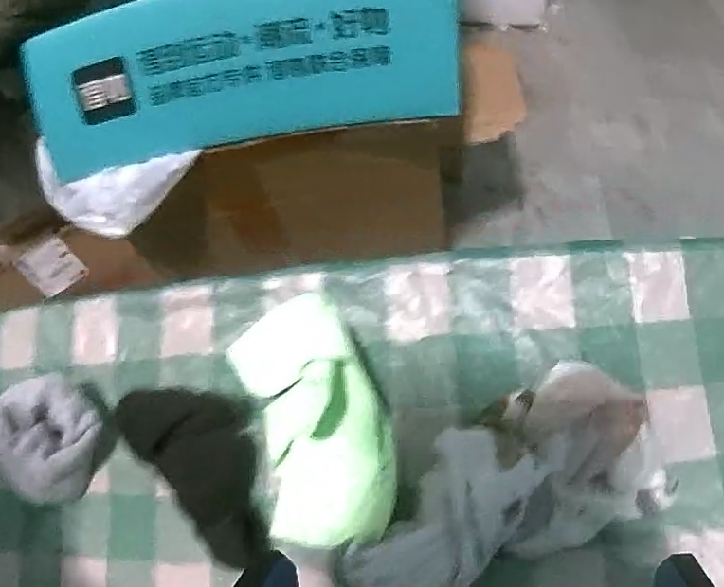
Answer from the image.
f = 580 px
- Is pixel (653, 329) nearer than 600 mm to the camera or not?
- yep
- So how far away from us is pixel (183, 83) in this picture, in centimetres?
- I'd say 41.9 cm.
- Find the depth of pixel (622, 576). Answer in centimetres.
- About 21.1 cm from the camera.
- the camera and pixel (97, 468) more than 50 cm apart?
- nope
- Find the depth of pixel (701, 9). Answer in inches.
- 40.8 in, roughly.
